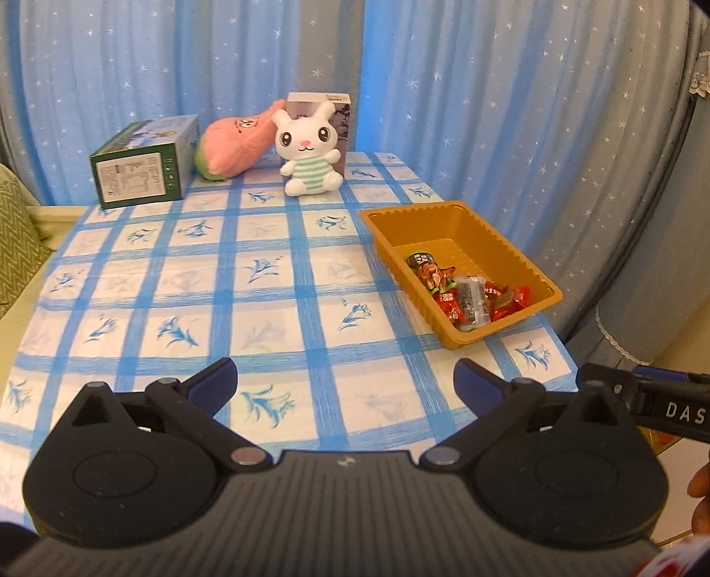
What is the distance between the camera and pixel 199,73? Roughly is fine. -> 76cm
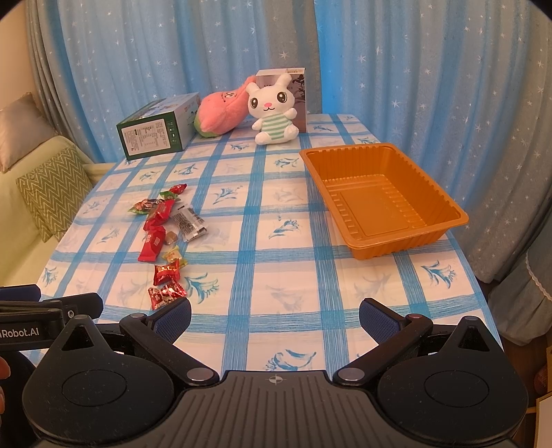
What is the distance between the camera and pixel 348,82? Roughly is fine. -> 77cm
